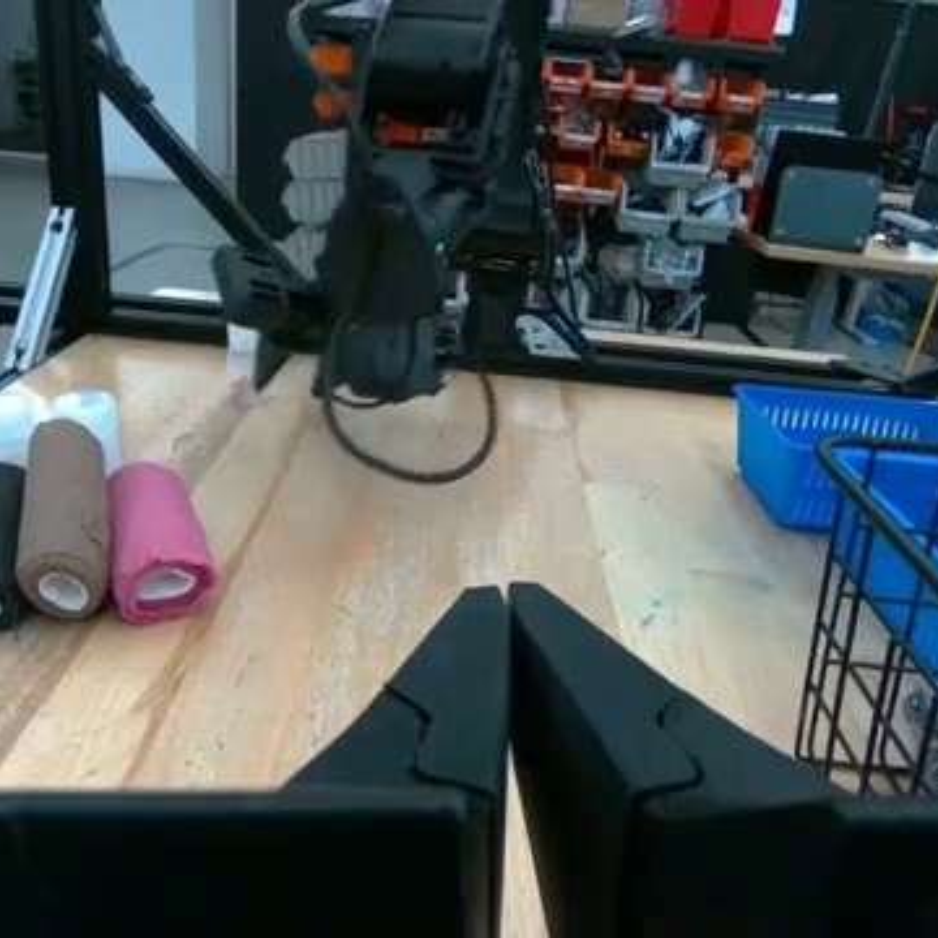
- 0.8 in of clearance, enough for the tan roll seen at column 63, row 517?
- No
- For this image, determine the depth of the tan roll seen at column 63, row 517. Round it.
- 37 cm
